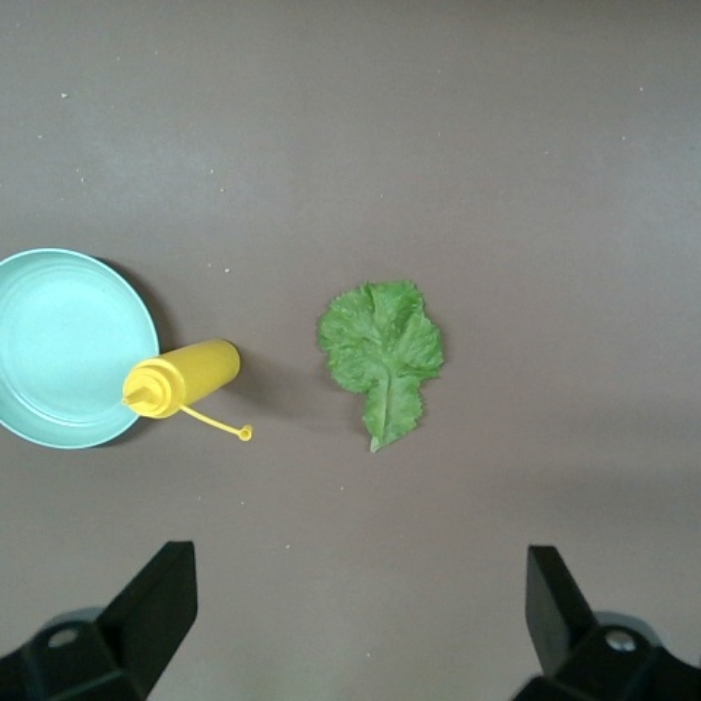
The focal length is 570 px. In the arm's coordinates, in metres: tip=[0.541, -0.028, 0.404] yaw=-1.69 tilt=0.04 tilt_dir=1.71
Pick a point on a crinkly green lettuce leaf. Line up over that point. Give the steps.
Crinkly green lettuce leaf: at (383, 354)
Going straight down, the gripper lands at: (403, 364)
Gap right in the picture ≈ -0.019 m
Gap up in the picture ≈ 0.010 m
Picture right, in the arm's axes = (cos(yaw), sin(yaw)) = (cos(-1.69), sin(-1.69)) = (-0.119, -0.993)
Picture up, in the arm's axes = (-sin(yaw), cos(yaw)) = (0.993, -0.119)
Move = gap right × picture right + gap up × picture up = -0.019 × (-0.119, -0.993) + 0.010 × (0.993, -0.119) = (0.012, 0.018) m
Goal = tip + move = (0.541, -0.028) + (0.012, 0.018) = (0.553, -0.010) m
Distance to move = √(0.012² + 0.018²) = 0.022 m
Already lined up (within 0.02 m)? 0.022 ≥ 0.02, so no
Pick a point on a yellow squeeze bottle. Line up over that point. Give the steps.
Yellow squeeze bottle: at (184, 377)
Going straight down, the gripper lands at: (403, 364)
Gap right in the picture ≈ -0.170 m
Gap up in the picture ≈ 0.007 m (measured parallel to the ground, though from here the point appears below the landing spot)
Picture right, in the arm's axes = (cos(yaw), sin(yaw)) = (cos(-1.69), sin(-1.69)) = (-0.119, -0.993)
Picture up, in the arm's axes = (-sin(yaw), cos(yaw)) = (0.993, -0.119)
Move = gap right × picture right + gap up × picture up = -0.170 × (-0.119, -0.993) + 0.007 × (0.993, -0.119) = (0.027, 0.168) m
Goal = tip + move = (0.541, -0.028) + (0.027, 0.168) = (0.568, 0.140) m
Distance to move = √(0.027² + 0.168²) = 0.170 m
Already lined up (within 0.02 m)? 0.170 ≥ 0.02, so no
